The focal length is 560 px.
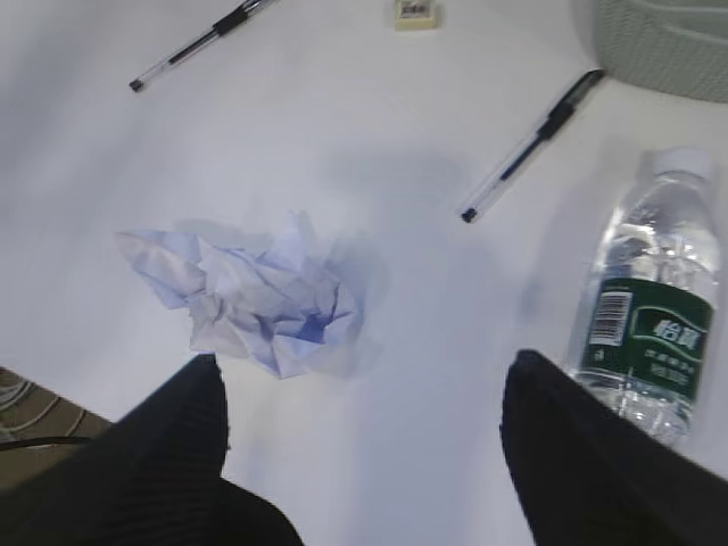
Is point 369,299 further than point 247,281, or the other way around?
point 369,299

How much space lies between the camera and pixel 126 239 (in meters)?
0.312

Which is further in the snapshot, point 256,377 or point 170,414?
point 256,377

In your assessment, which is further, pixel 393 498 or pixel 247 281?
pixel 393 498

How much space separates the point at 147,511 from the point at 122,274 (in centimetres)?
36.7

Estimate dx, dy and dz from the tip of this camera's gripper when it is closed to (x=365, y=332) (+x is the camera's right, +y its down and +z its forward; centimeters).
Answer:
(0.1, 3.0, 25.5)

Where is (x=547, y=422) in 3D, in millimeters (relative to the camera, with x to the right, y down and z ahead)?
(31, 29, 95)

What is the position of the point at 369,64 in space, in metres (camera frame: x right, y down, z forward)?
(0.002, -0.147, 0.439)

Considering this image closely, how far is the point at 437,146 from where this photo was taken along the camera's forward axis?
1.349 feet

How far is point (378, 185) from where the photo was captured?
407 millimetres

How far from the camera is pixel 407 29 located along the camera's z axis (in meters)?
0.442

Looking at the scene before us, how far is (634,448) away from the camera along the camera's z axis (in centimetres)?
8.0

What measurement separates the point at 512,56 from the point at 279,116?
0.602 feet

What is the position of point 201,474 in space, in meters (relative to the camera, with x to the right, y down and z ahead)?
(-0.030, 0.041, 0.103)

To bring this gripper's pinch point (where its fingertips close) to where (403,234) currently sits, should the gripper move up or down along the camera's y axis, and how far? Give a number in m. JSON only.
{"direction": "up", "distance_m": 0.037}

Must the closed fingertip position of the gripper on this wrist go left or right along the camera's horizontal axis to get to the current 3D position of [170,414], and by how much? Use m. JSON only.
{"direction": "left", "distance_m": 0.030}

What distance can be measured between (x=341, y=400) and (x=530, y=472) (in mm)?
272

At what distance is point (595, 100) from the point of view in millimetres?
406

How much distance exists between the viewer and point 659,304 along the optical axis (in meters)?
0.302

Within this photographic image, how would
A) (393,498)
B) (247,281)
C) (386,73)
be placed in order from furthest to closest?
(386,73) → (393,498) → (247,281)

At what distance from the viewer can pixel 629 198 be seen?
1.217ft

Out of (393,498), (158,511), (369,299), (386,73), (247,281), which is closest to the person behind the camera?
(158,511)

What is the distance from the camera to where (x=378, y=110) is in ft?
1.398

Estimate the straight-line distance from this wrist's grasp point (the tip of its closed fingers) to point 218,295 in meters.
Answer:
0.213

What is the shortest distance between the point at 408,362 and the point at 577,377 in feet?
0.339

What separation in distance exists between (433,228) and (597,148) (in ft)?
0.419

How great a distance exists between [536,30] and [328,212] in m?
0.212
